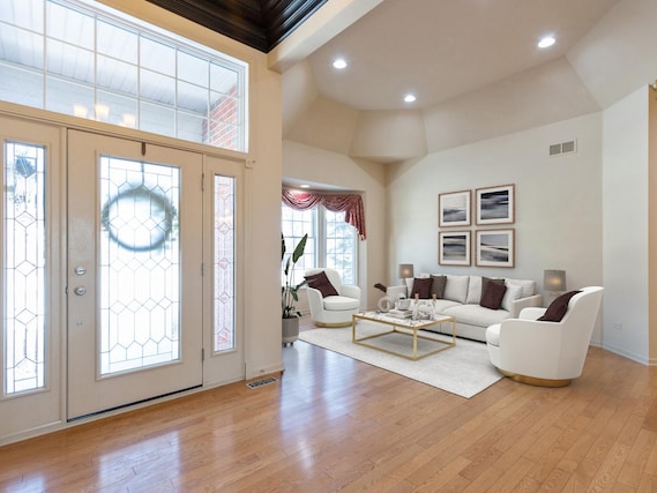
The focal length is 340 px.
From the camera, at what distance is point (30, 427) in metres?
2.46

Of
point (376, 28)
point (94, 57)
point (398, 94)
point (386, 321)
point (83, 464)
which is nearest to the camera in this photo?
point (83, 464)

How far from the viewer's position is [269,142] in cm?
365

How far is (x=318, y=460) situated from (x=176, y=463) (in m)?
0.88

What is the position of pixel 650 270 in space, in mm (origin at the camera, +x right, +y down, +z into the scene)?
(3732, 281, 3860)

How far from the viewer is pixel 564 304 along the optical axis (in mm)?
3185

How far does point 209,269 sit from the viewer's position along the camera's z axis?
129 inches

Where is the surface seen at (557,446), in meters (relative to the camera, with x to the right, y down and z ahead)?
(1.56, 1.36, 2.29)

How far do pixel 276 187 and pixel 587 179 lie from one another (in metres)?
4.36

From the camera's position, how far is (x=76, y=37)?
2.71m

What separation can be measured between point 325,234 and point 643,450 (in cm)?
579

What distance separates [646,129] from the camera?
391cm

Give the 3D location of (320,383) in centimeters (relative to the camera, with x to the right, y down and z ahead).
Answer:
(-8, 137, 340)

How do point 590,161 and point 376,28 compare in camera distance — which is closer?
point 376,28

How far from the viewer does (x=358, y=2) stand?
8.52ft

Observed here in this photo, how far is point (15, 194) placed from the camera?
95.9 inches

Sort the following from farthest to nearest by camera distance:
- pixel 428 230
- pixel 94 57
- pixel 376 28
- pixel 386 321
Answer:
1. pixel 428 230
2. pixel 386 321
3. pixel 376 28
4. pixel 94 57

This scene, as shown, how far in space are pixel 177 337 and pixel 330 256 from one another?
4.56m

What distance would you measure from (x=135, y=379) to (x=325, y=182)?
4.54m

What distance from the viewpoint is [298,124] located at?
5.72 meters

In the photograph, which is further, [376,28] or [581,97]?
[581,97]

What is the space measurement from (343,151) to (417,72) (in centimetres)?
228

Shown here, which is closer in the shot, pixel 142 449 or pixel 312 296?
pixel 142 449
